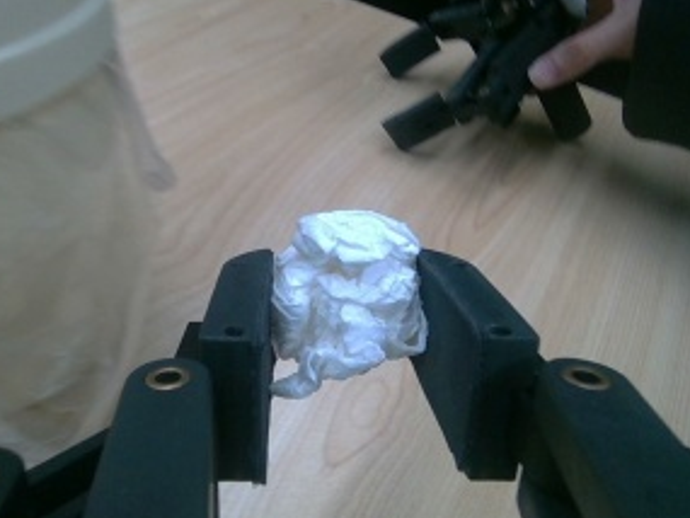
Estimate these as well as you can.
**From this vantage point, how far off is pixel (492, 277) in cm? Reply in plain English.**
Around 28.4 centimetres.

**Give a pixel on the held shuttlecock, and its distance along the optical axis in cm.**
I can't see the held shuttlecock here.

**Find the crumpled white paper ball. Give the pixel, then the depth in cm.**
(347, 294), 9.1 centimetres

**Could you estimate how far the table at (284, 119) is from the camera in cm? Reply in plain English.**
34.8 centimetres.

